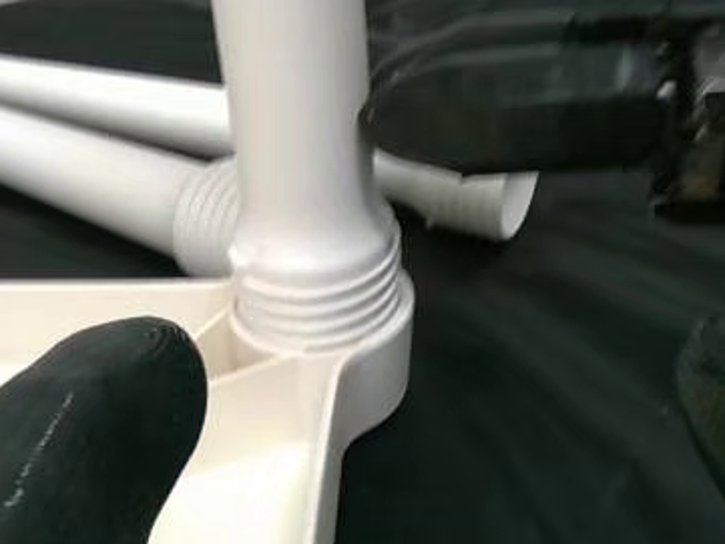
- How far is the spot at (239,344) from me, looking through this camera? I need it in centimeters.
- Depth: 22.4 cm.
- What is the depth value of the spot at (173,408)? I need it in centimeters.
- It's 9.0 cm away.
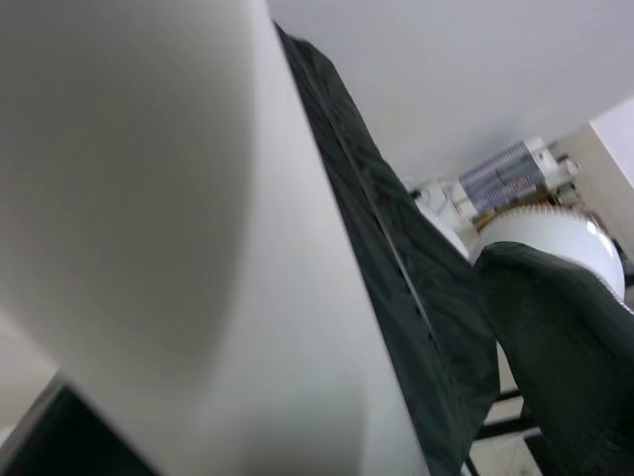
- How far is the spot at (529,278) from me, looking through this camera? I need it in centimeters.
- Depth: 7.8 cm.
- What is the depth value of the spot at (479,111)? I need it in centimeters.
- It's 87.5 cm away.
